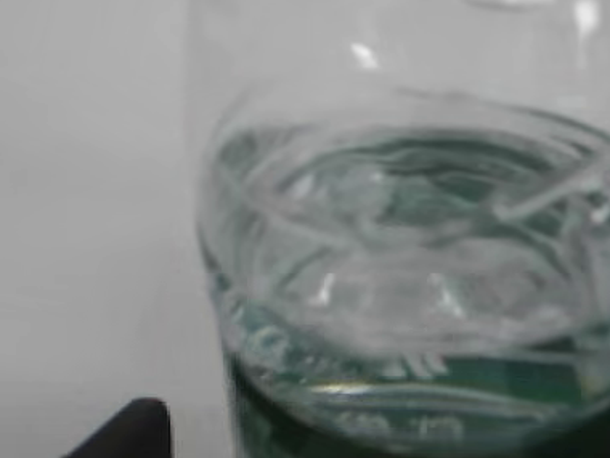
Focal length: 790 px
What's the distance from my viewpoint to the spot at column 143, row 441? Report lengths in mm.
108 mm

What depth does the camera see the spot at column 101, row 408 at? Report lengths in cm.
18.5 cm

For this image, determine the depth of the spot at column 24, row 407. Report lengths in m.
0.186 m

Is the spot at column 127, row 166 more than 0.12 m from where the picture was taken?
Yes

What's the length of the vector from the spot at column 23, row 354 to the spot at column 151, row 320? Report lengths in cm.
3.1 cm

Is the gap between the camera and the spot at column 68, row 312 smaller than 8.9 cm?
No

